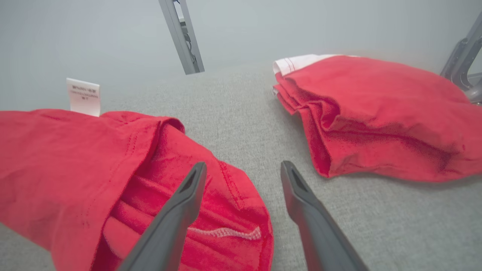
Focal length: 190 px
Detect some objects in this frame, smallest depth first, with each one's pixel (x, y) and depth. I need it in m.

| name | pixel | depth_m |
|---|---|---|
| red cloth garment | [357, 114] | 0.114 |
| red cloth garment | [84, 189] | 0.121 |

